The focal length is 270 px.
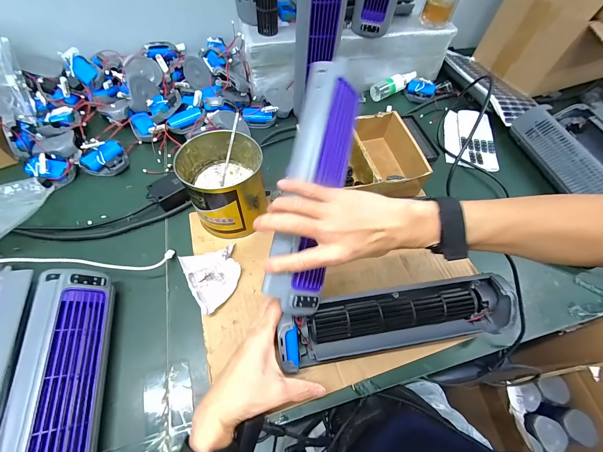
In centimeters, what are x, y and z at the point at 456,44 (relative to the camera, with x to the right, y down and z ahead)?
(49.8, -58.3, 85.3)

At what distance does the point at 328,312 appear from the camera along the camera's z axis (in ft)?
1.098

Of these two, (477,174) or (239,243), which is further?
(477,174)

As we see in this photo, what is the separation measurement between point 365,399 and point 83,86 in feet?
2.590

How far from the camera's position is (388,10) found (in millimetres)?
550

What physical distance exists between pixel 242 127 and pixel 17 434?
0.535m

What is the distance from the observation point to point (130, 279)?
1.326ft

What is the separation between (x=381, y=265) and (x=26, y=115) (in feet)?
2.410

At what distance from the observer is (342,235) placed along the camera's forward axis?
25.9 centimetres

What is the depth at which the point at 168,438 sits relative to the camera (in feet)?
1.012

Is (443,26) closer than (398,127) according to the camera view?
No

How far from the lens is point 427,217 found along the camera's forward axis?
260 mm

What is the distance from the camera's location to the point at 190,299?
39.2cm

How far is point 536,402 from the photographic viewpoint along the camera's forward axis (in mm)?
696

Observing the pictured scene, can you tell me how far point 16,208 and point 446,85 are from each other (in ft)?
3.078

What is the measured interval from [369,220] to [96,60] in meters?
0.701

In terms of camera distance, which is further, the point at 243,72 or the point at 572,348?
the point at 572,348

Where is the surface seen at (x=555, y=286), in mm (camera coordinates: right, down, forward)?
(423, 101, 443)

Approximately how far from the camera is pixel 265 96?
2.002 ft

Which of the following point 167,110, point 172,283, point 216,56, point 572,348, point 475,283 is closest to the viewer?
point 475,283

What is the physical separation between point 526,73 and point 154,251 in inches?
38.69

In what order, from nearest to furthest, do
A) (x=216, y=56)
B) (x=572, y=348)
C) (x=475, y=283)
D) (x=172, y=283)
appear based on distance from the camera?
(x=475, y=283)
(x=172, y=283)
(x=216, y=56)
(x=572, y=348)

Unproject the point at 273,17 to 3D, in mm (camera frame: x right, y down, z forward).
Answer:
(-59, -433, 552)
